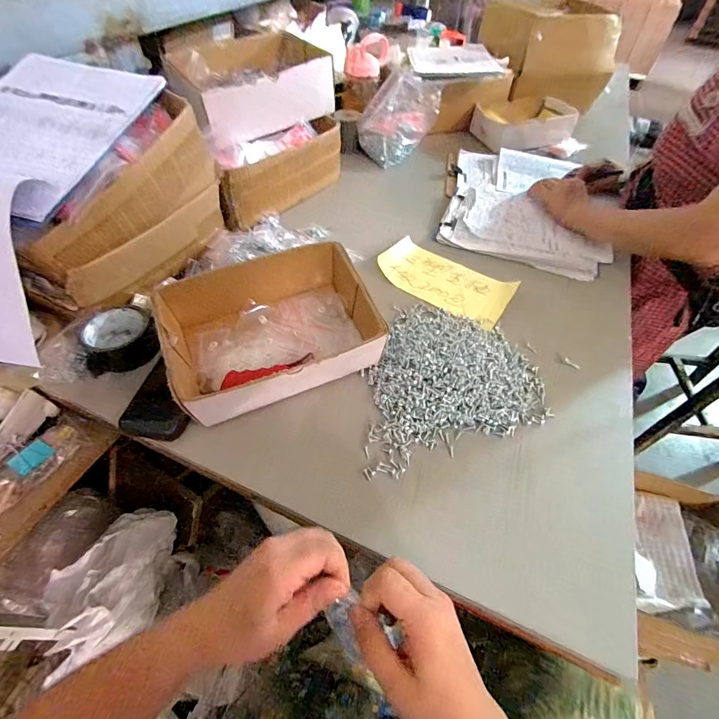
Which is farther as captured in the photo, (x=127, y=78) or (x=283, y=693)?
(x=127, y=78)

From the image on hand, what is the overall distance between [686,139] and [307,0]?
51.67 inches

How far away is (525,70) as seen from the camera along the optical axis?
1.067 meters

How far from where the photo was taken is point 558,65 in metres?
1.065

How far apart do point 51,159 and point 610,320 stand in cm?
82.1

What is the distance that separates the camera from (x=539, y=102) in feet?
3.711

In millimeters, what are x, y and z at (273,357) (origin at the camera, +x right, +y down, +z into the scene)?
(-118, -3, 498)

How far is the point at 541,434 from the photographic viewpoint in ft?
1.520

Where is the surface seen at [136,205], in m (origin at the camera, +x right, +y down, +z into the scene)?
(-0.313, -0.217, 0.512)

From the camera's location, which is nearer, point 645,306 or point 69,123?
point 69,123

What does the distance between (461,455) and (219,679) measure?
0.538 metres

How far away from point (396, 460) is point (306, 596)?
0.194 meters

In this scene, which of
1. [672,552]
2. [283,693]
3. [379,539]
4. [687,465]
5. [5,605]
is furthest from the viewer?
[687,465]

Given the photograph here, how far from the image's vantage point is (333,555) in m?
0.280

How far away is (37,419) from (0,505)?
0.119 m

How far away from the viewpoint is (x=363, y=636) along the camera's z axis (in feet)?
0.870

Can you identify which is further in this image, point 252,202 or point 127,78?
point 252,202

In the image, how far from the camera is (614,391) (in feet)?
1.657

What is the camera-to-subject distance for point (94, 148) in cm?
46.9

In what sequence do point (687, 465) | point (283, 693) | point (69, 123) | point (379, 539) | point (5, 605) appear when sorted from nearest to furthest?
point (379, 539), point (283, 693), point (69, 123), point (5, 605), point (687, 465)

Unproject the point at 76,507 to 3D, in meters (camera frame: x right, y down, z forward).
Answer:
(-0.576, 0.302, 0.742)

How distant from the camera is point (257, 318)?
1.755 ft

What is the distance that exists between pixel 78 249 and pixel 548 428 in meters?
0.646
